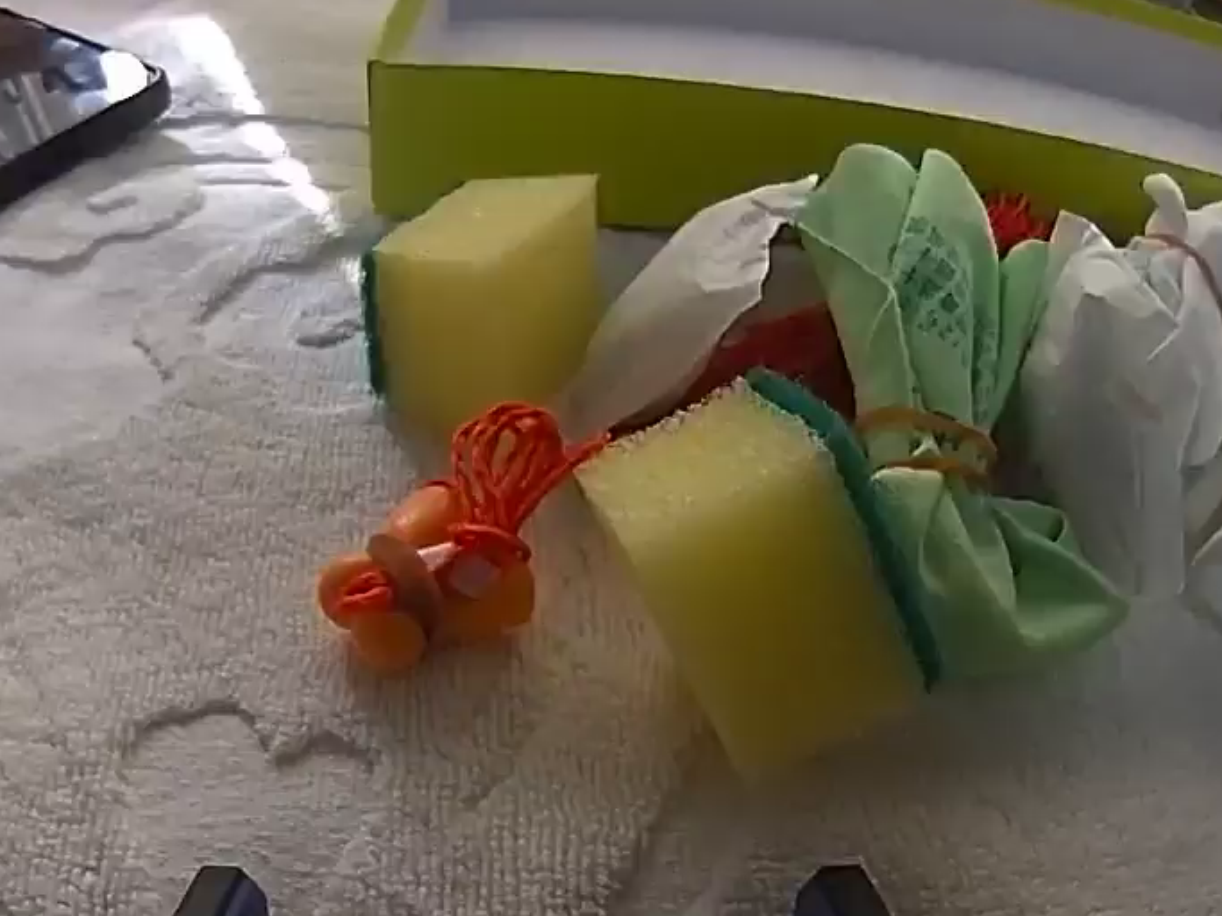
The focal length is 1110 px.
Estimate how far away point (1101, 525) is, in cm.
14.6
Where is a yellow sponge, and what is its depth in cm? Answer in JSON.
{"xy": [732, 510], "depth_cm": 11.2}
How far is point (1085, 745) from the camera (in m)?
0.138
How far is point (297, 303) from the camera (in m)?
0.204
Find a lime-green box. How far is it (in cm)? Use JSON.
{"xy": [544, 25], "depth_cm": 29.5}
